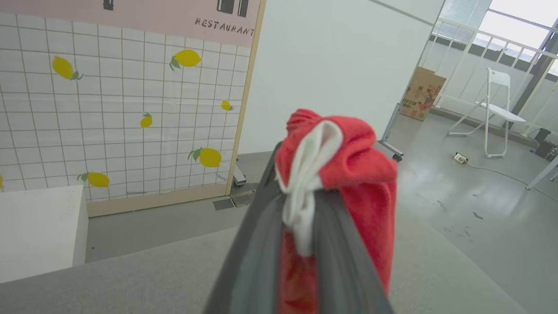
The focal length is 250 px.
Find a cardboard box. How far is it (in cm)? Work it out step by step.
Pixel: (427, 82)
Opposite edges: (410, 116), (432, 71)
Span in pixels = sqrt((432 - 410)^2 + (116 - 71)^2) = 50 px
True span: about 55.4 cm
Distance from the camera = focal length * true span / span in pixels = 250 * 55.4 / 50 = 277.0 cm
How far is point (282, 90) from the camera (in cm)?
117.9
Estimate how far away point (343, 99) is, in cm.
144.0
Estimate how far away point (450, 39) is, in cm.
329.8
